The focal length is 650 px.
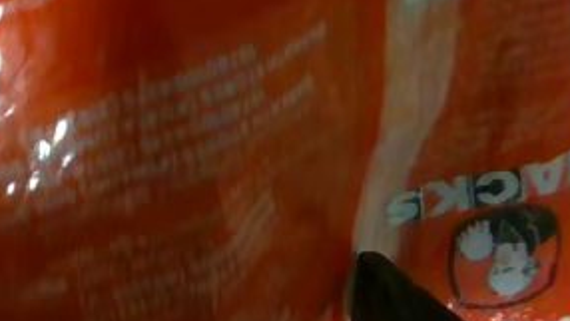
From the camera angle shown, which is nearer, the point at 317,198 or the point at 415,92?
the point at 317,198

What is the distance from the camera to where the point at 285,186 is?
8.1 centimetres

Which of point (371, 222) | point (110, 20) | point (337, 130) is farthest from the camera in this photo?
point (371, 222)

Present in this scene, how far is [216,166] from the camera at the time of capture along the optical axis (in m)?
0.07

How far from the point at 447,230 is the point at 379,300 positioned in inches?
1.32

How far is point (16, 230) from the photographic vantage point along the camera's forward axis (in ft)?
0.22

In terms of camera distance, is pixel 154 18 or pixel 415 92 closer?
pixel 154 18

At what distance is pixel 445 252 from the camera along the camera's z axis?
0.12 metres

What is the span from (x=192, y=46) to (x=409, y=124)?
47mm

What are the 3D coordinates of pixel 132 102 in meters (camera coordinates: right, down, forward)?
(-0.016, -0.006, 0.068)

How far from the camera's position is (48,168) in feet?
0.22

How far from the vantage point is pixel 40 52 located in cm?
6.4

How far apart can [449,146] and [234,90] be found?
0.05 meters

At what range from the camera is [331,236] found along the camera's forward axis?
0.290ft

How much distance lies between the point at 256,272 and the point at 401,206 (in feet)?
0.13

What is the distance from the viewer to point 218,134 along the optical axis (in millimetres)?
73

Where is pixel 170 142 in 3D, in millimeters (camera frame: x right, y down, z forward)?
(-13, -2, 70)

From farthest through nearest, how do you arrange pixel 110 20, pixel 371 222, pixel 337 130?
pixel 371 222, pixel 337 130, pixel 110 20

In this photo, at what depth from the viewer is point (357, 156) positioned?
0.297ft

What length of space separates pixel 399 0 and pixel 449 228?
0.04 m

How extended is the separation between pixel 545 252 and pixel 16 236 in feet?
0.32

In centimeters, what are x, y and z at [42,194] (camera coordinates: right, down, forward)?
(-2.6, 0.4, 6.6)

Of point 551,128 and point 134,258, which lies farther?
point 551,128
